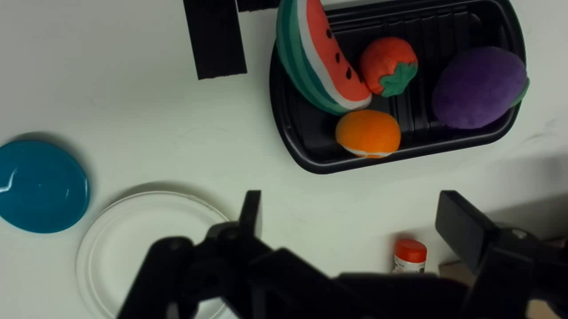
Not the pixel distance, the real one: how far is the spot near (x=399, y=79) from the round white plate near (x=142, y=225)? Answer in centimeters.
~30.0 centimetres

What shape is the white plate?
Round

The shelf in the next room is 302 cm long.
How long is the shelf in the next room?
302 cm

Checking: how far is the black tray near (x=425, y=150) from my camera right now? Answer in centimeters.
~33.5 centimetres

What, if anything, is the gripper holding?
Nothing

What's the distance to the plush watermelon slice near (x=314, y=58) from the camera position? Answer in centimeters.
~26.4 centimetres

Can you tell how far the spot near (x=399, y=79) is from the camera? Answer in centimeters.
~30.0 centimetres

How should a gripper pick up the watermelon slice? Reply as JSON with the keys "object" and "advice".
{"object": "watermelon slice", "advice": "Grip it gently across its narrow width and lift it straight up, clear of the tray's rim."}

